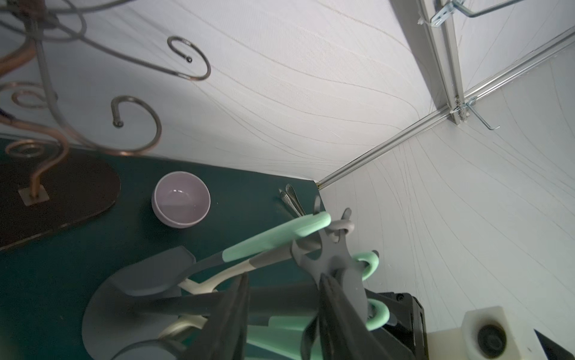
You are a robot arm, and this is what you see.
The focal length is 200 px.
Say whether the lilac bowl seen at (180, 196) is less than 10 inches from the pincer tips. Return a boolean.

false

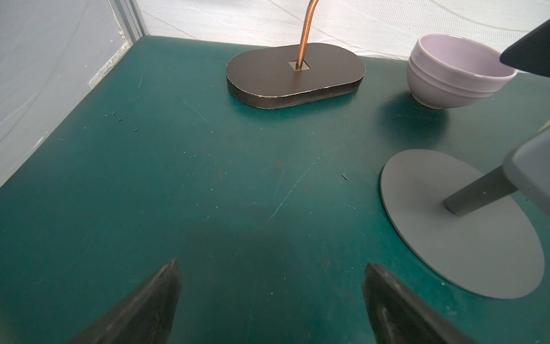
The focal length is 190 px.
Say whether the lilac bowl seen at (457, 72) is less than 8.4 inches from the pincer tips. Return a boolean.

false

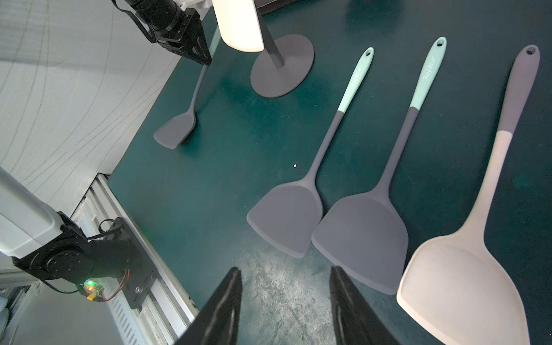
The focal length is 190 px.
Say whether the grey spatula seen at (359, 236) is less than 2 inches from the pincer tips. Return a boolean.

false

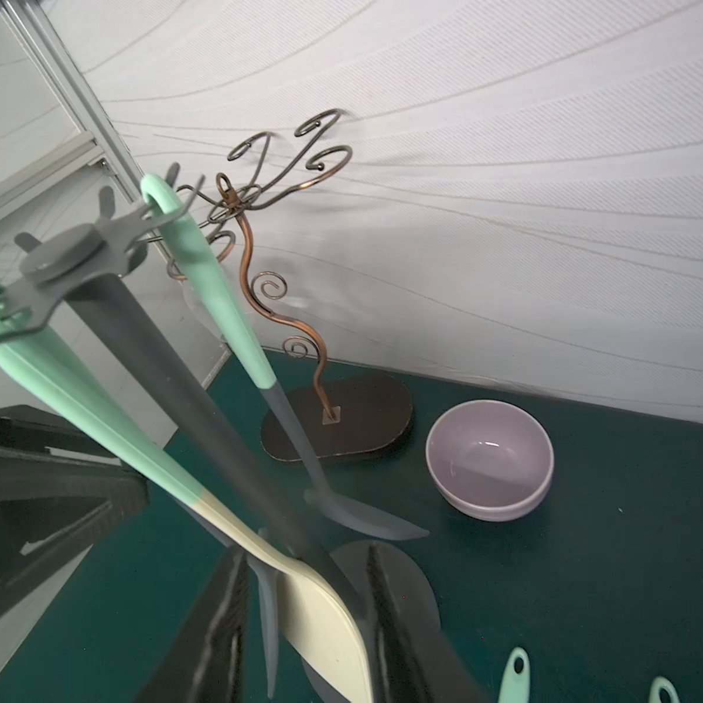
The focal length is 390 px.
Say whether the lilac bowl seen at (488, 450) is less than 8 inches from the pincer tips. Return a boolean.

false

